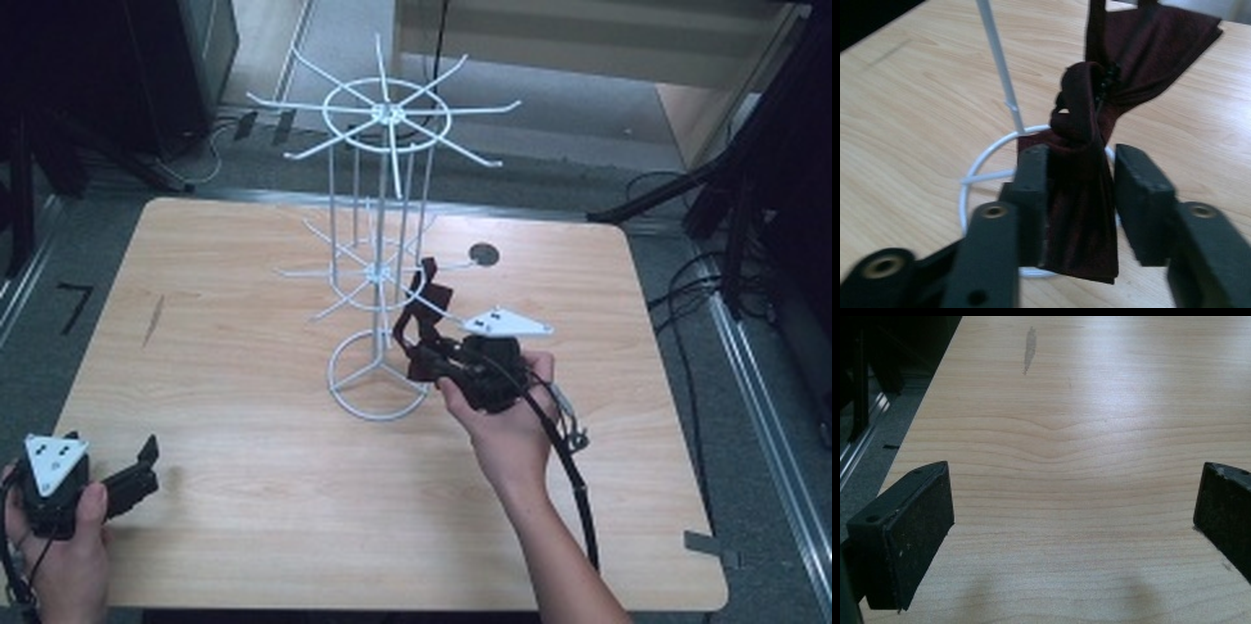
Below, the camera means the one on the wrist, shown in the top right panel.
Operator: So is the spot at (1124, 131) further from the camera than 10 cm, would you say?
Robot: Yes
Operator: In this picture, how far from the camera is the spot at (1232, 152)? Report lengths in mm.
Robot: Approximately 223 mm.
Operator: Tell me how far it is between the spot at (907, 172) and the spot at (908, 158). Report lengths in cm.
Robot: Best guess: 1.7 cm.
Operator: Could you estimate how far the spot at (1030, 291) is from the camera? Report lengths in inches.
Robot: The spot at (1030, 291) sits about 7.3 in away.
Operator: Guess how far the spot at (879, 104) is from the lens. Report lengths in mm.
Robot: I'd say 334 mm.
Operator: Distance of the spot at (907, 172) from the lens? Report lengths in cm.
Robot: Depth: 26.4 cm.
